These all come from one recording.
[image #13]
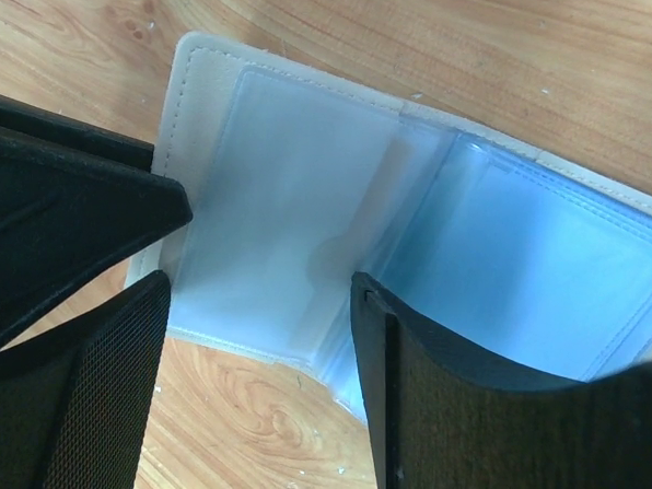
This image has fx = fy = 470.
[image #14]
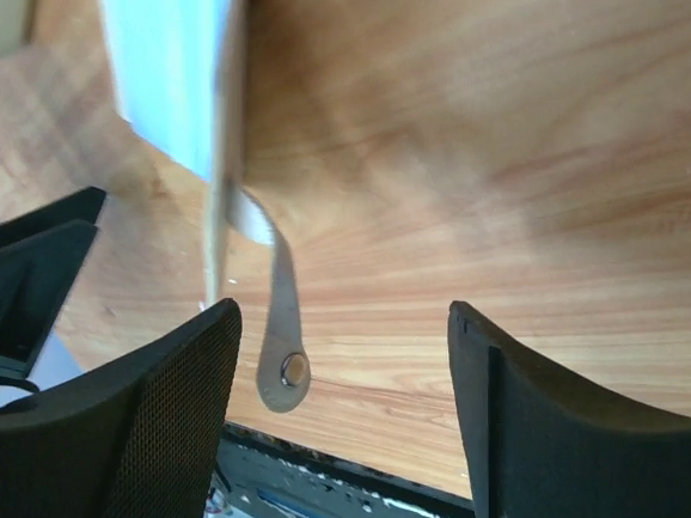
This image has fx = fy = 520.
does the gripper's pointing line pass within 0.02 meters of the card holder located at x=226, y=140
No.
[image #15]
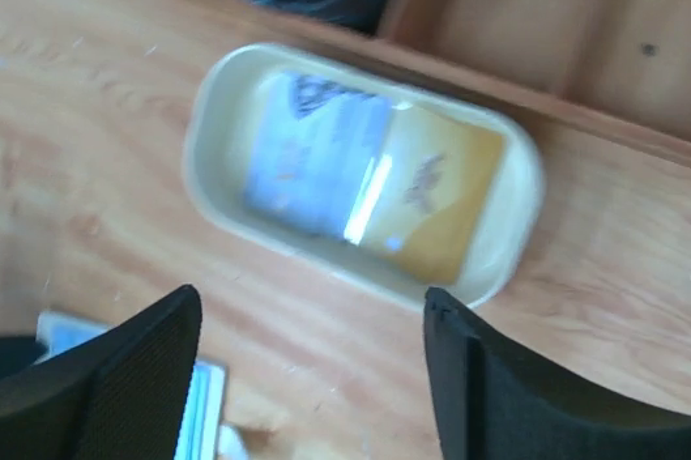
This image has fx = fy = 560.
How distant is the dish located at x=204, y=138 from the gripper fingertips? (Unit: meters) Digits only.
0.207
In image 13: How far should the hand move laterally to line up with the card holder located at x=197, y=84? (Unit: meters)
0.014 to the left
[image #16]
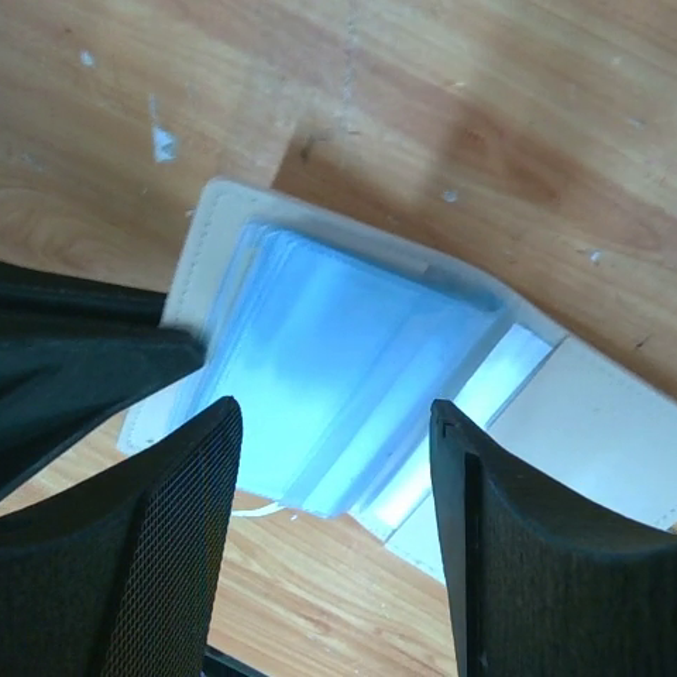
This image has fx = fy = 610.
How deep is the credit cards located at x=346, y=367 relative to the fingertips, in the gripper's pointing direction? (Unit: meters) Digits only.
0.017
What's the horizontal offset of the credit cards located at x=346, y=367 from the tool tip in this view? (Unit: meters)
0.002 to the right
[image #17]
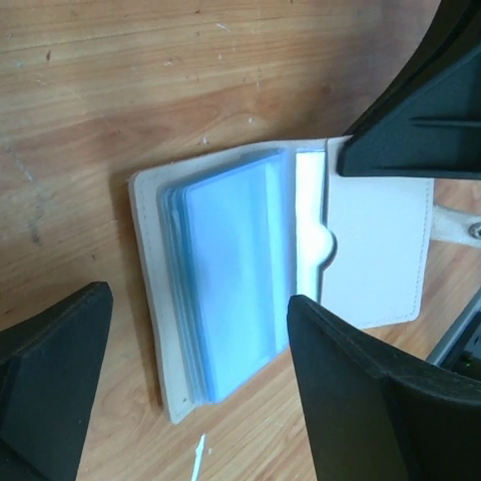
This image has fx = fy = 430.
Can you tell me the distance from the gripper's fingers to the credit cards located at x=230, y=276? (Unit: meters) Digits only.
0.032
